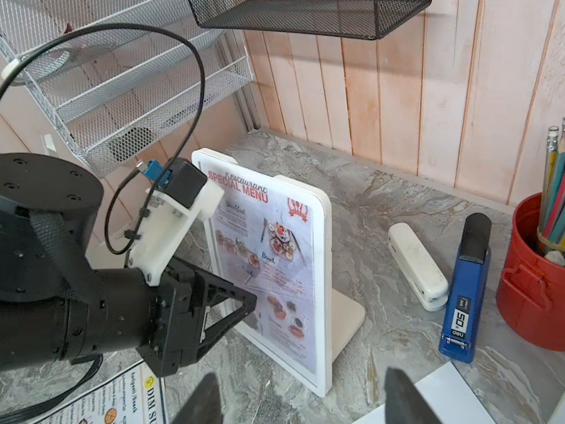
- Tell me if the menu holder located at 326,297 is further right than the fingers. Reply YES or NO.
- YES
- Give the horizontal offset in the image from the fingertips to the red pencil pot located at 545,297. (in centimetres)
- 21.0 centimetres right
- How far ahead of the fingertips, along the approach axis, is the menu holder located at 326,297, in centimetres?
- 16.7 centimetres
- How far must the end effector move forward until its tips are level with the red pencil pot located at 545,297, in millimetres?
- 171 millimetres
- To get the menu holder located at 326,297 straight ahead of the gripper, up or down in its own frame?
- down
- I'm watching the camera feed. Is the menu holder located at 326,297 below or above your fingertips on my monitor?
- above
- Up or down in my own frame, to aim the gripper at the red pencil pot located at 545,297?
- down
